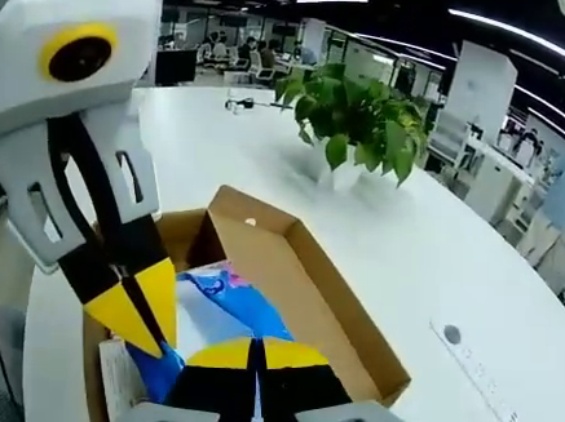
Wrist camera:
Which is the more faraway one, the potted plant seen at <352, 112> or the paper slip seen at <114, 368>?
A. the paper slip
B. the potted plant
B. the potted plant

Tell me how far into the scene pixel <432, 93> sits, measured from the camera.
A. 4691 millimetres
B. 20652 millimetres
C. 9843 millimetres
A. 4691 millimetres

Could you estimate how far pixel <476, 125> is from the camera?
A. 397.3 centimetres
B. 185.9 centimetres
A. 397.3 centimetres

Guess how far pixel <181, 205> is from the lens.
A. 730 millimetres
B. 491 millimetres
B. 491 millimetres

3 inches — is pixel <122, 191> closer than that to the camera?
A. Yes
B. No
B. No

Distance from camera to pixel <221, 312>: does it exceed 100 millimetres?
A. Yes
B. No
A. Yes

